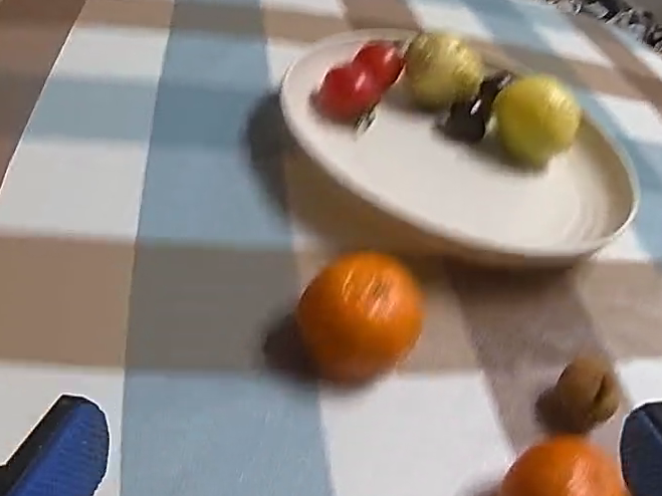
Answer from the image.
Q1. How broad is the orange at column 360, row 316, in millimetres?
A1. 49 millimetres.

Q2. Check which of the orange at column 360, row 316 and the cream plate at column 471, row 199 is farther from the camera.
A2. The cream plate.

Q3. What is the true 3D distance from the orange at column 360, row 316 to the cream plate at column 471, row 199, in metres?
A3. 0.15 metres.

